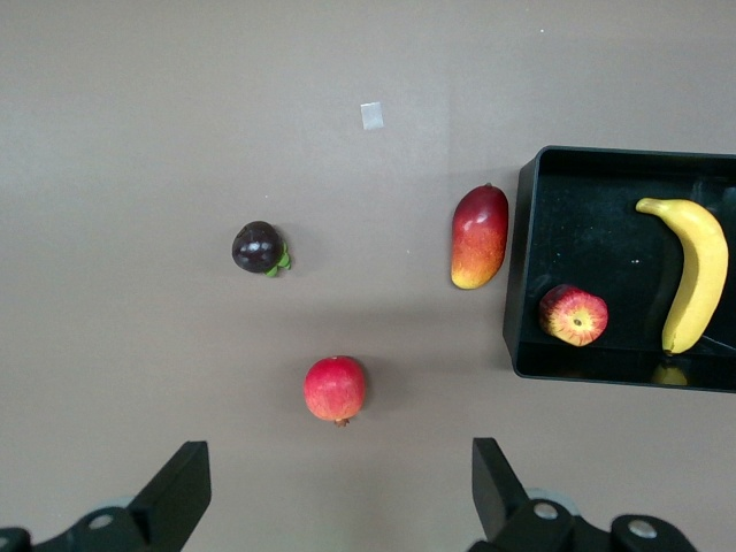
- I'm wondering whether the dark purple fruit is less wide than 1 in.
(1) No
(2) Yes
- 1
